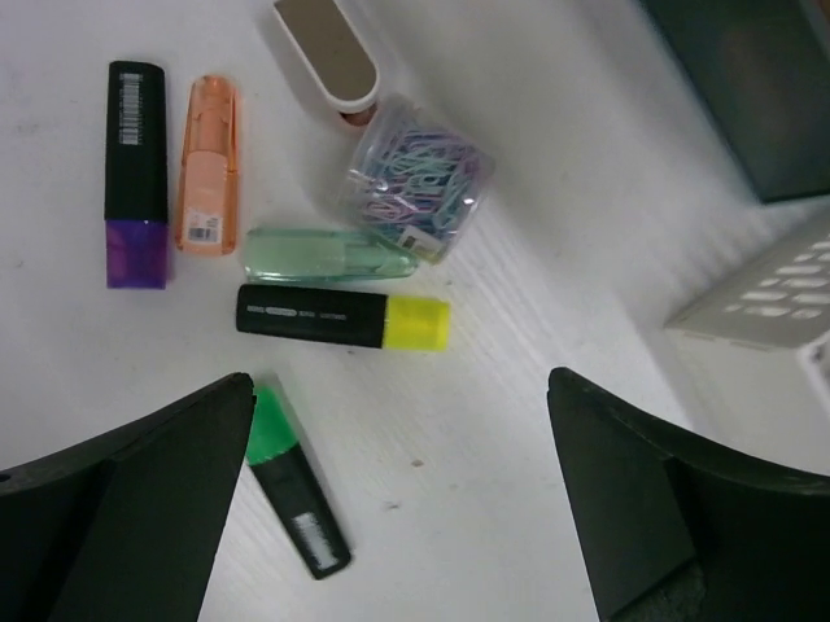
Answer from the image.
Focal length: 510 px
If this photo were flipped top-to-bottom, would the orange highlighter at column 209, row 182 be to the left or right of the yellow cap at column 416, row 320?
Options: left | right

left

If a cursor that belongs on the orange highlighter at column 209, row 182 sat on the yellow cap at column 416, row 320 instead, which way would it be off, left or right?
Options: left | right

right

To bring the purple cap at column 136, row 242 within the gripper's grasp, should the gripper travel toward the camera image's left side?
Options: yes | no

yes

